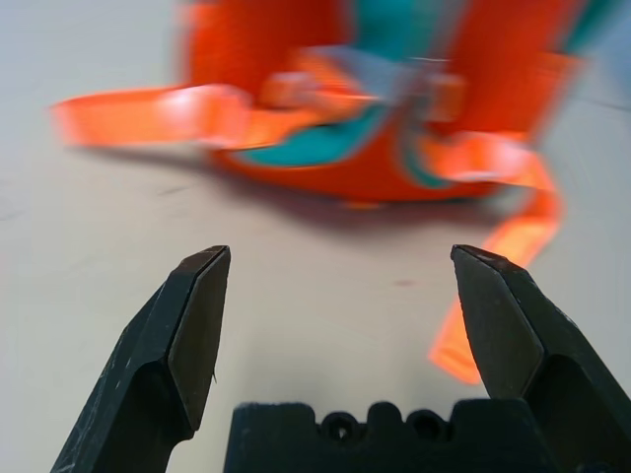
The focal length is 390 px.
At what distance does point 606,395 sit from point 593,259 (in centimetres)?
30.9

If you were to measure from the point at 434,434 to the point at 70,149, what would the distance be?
30.7 cm

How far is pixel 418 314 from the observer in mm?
249

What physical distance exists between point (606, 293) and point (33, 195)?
418 mm

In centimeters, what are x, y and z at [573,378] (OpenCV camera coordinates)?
(5.1, 2.8, 7.4)

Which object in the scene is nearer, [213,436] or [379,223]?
[213,436]

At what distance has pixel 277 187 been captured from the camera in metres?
0.295

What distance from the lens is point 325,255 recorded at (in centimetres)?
26.4

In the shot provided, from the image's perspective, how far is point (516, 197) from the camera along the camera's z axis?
337 millimetres

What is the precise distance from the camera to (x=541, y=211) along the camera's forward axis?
0.297m

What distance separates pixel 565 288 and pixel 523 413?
0.918 ft

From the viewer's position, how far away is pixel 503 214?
32.1cm

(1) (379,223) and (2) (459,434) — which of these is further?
(1) (379,223)

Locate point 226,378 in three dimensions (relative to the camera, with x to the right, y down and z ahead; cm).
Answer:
(-4.2, 7.4, 20.2)

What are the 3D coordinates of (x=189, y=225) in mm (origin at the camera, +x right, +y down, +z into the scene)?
(-78, -7, 259)

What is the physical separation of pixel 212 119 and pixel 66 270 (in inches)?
4.88

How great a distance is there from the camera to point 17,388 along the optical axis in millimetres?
182

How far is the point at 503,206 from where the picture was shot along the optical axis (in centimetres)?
32.7

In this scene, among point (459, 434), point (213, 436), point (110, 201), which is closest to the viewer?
point (459, 434)

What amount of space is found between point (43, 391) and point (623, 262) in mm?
416

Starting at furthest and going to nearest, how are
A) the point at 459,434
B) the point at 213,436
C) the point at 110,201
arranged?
the point at 110,201 → the point at 213,436 → the point at 459,434

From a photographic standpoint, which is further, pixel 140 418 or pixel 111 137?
pixel 111 137

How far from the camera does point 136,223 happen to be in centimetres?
25.2
